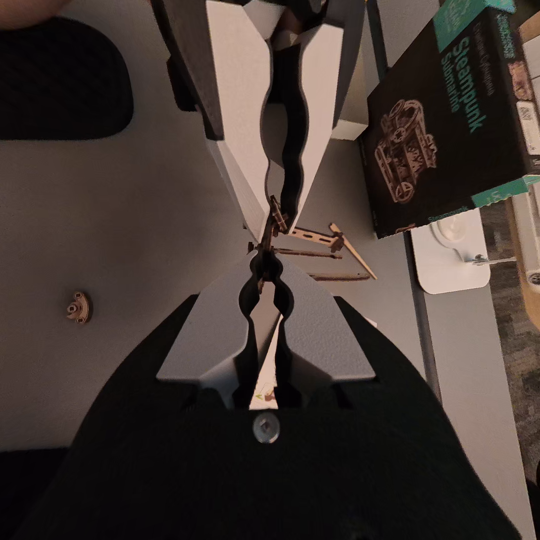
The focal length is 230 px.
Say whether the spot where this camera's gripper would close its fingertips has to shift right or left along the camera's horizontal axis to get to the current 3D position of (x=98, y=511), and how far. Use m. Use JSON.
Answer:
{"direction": "left", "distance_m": 0.028}

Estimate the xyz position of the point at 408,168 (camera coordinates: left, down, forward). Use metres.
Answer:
(-0.168, -0.123, 0.275)

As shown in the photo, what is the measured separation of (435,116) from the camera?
23.8cm

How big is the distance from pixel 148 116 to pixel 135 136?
1.17 inches

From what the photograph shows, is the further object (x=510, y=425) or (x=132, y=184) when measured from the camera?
(x=510, y=425)

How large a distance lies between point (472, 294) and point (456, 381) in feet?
0.48

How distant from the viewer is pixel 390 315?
33.4 centimetres

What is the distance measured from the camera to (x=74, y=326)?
222mm

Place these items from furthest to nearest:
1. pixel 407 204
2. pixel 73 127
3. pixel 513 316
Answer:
pixel 513 316 → pixel 407 204 → pixel 73 127

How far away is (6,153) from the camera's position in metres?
0.22

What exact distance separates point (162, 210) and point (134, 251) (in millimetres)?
56

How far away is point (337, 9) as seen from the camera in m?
0.10

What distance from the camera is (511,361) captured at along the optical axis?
1.46 meters

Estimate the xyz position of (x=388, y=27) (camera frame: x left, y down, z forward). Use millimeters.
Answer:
(-210, -429, 401)

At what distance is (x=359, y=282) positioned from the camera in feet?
1.06

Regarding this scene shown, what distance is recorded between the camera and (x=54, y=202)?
0.23 meters

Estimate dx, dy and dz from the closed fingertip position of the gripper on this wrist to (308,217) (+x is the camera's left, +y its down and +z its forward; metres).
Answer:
(-0.055, -0.059, 0.160)

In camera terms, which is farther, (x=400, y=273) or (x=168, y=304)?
(x=400, y=273)

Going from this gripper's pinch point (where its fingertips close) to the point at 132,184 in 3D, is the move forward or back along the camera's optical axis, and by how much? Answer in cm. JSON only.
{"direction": "forward", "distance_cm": 9.9}

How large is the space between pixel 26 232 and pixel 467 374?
60.7cm

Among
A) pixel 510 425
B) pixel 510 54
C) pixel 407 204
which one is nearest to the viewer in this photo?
pixel 510 54

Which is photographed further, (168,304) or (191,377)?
(168,304)

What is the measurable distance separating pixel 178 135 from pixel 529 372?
2.35 m

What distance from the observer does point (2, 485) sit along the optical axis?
182 millimetres

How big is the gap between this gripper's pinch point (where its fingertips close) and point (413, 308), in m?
0.30

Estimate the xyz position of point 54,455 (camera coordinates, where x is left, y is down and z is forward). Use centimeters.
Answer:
(19.1, 16.4, 20.1)
